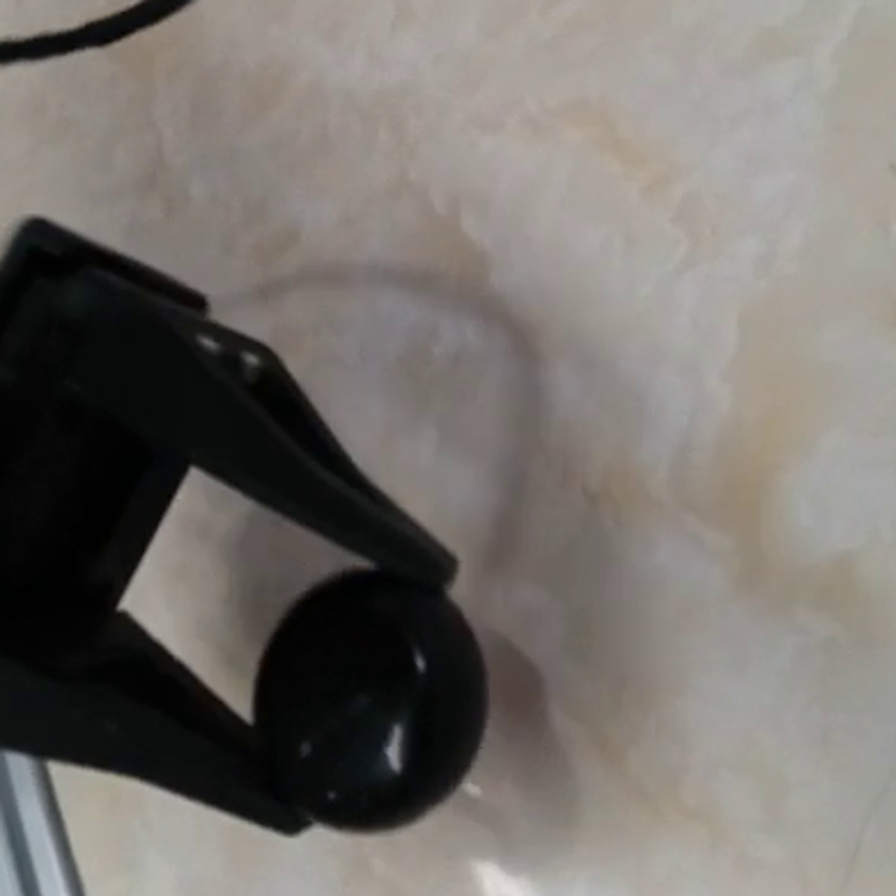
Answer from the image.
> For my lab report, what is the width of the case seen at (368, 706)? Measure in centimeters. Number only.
4.3
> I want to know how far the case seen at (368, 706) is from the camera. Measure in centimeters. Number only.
19.8
